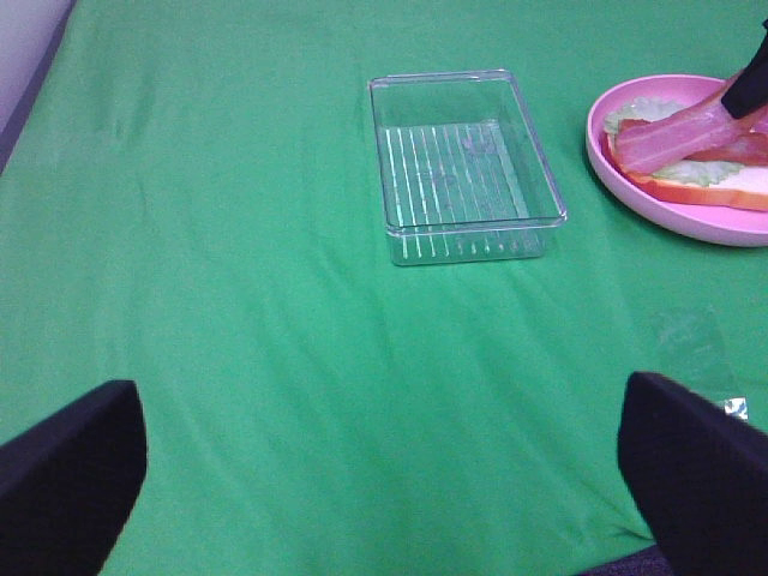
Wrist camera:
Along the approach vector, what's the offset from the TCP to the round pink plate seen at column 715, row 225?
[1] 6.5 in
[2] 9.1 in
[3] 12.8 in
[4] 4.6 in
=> [3]
